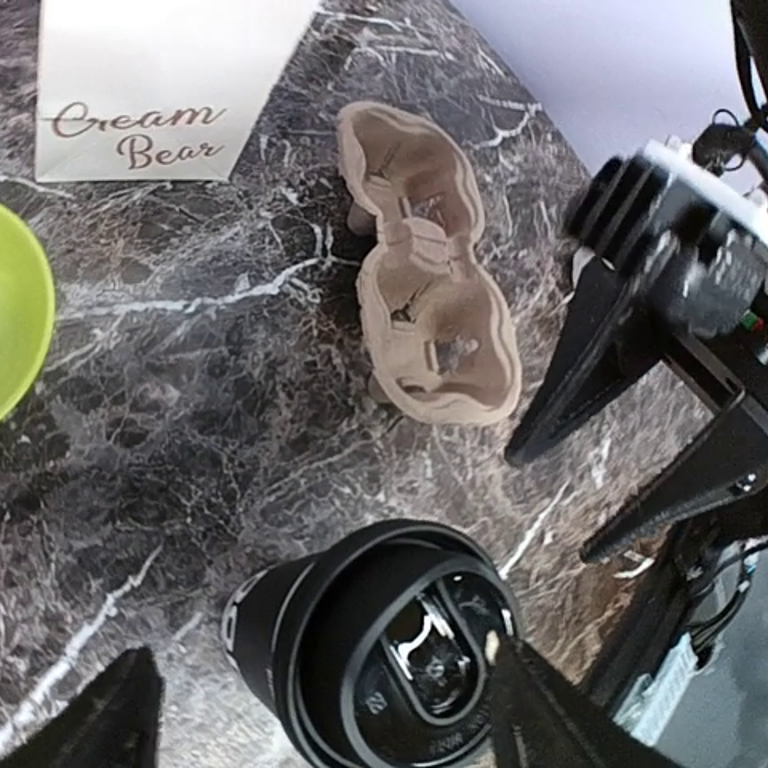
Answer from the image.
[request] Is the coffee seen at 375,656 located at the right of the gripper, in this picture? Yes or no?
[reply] Yes
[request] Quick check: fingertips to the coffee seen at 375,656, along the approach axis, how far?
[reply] 29 mm
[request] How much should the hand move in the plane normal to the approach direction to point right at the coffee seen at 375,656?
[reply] Right: 14 mm, down: 31 mm
